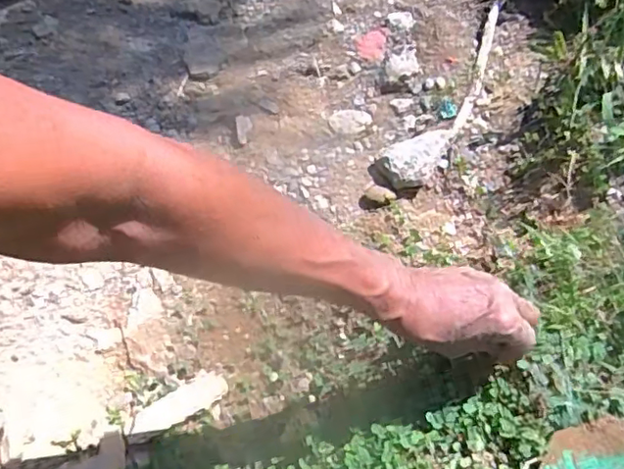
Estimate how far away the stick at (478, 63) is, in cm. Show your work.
Endpoints: (499, 1), (454, 140)
True size ≈ 20.6 cm
Size in the image = √((499 - 454)² + (140 - 1)²) = 146 px
Focal length ≈ 580 px
Distance from the camera = focal length × true size / size in the image = 580 × 20.6 / 146 = 81.8 cm
